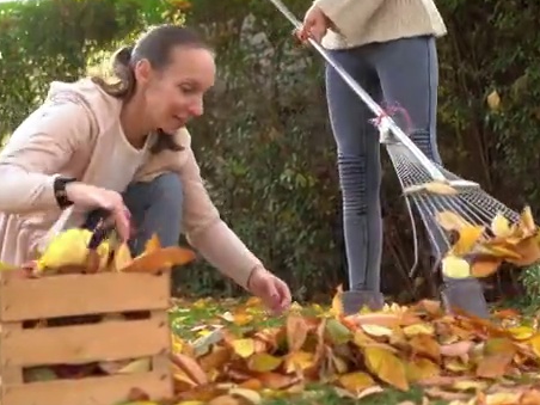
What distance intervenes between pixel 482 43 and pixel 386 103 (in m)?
1.39

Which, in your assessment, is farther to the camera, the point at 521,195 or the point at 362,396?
the point at 521,195

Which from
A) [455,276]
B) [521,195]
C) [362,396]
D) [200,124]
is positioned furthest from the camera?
[200,124]

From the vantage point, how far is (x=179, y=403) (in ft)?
8.64

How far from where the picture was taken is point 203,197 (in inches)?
140

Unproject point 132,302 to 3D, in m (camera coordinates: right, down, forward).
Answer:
(-0.28, 0.20, 2.64)

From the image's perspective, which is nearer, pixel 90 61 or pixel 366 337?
pixel 366 337

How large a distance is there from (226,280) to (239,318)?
1.17 metres

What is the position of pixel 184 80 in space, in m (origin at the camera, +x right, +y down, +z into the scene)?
(-0.21, -0.30, 3.24)

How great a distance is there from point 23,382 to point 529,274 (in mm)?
1775

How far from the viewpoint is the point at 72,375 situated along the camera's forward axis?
8.82ft

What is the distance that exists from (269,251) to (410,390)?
135 inches

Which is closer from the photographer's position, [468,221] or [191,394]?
[191,394]

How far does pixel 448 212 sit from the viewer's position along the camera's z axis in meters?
3.37

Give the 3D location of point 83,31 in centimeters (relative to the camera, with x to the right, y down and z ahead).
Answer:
(-101, -92, 698)

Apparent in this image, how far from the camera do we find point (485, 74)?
5249 millimetres

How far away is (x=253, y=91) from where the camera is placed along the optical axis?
6.11 meters

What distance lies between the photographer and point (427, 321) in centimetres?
354

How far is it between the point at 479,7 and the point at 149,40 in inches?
90.1

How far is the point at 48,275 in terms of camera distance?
8.50 feet

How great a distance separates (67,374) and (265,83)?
11.7ft

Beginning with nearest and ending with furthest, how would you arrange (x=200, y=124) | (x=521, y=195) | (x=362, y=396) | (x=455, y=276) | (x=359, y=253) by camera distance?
1. (x=362, y=396)
2. (x=455, y=276)
3. (x=359, y=253)
4. (x=521, y=195)
5. (x=200, y=124)

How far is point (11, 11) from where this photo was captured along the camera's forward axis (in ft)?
24.0
